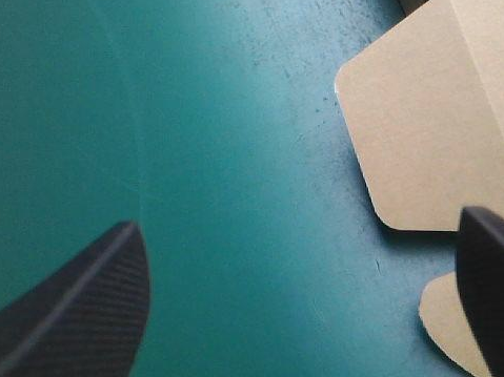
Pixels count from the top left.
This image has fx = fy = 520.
- Euclidean distance, fingertips → the teal-green cover @ (172, 120) (m)? Round it. Leave out the unit.
= 0.38
